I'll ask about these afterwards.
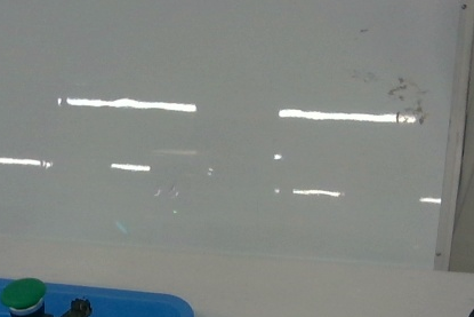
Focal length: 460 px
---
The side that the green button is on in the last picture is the left.
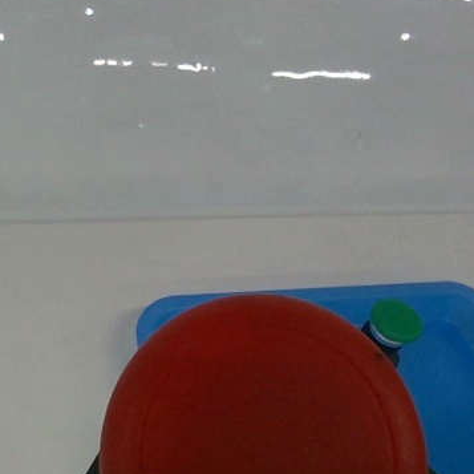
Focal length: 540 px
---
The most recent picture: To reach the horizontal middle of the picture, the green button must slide left.
